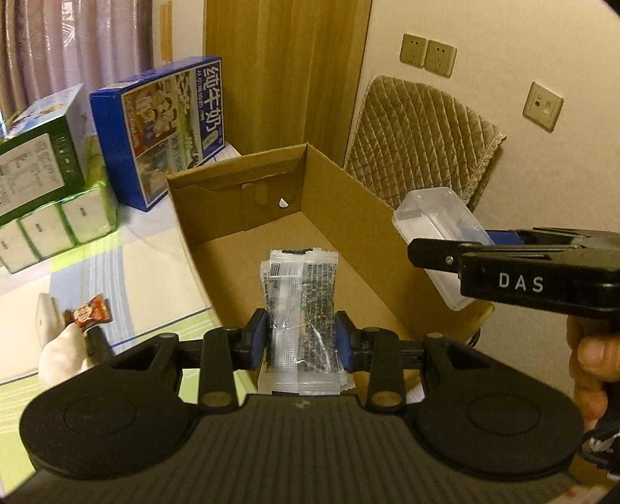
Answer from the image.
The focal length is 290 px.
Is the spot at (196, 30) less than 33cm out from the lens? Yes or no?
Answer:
no
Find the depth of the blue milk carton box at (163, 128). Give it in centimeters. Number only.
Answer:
43.8
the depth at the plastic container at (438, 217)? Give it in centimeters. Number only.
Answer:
18.5
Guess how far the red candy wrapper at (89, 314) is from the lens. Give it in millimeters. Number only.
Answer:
297
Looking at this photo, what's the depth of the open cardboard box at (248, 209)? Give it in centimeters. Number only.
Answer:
43.2
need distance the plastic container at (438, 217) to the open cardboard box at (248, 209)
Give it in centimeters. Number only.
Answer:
30.6
